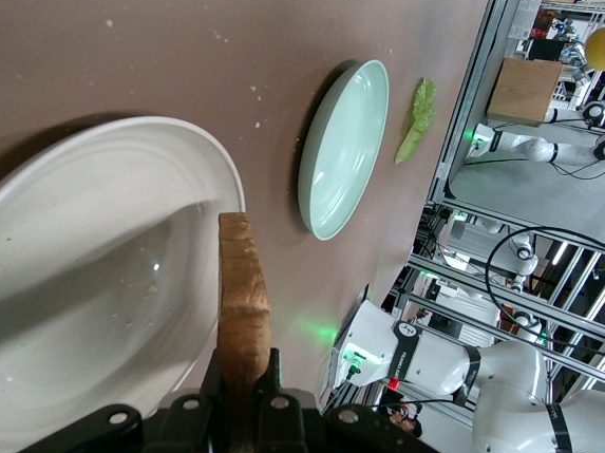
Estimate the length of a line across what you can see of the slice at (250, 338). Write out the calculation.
True size ≈ 1.8 cm
Endpoints: (218, 338), (269, 339)
Size in pixels = √((269 - 218)² + (339 - 338)²) = 51 px
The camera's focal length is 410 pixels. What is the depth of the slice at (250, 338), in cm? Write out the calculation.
Distance = focal length · true size / size in pixels = 410 · 1.8 / 51 = 14.5 cm
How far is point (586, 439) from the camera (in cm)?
70.8
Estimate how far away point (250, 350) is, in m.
0.135
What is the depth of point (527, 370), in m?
0.799
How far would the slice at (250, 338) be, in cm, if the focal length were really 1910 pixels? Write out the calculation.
Distance = focal length · true size / size in pixels = 1910 · 1.8 / 51 = 67.4 cm
